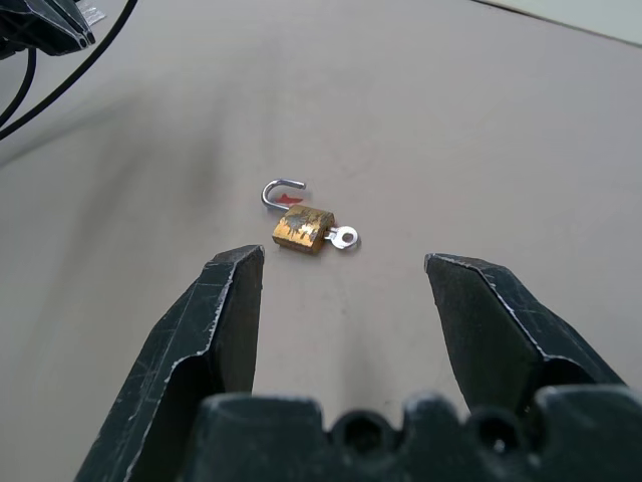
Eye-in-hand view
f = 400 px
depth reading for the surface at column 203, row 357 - 2.4 inches
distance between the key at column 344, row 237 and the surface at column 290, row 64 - 6.7 inches
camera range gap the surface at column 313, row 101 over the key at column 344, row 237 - 2.8 inches
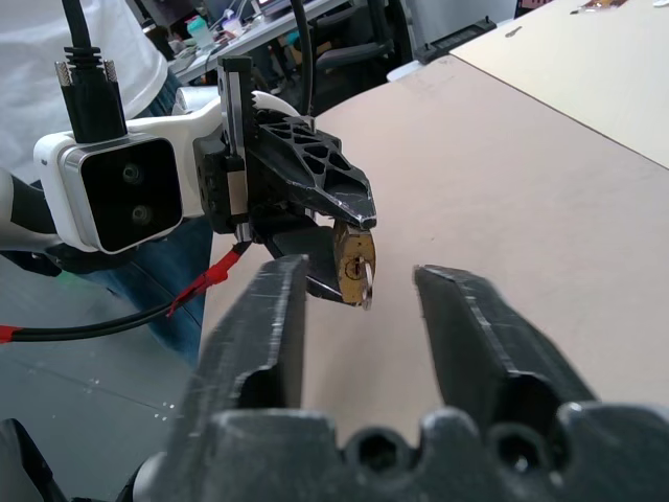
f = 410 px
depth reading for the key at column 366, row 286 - 4.8 inches
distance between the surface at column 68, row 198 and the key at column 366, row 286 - 4.4 inches
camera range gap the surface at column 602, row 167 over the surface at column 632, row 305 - 3.2 inches
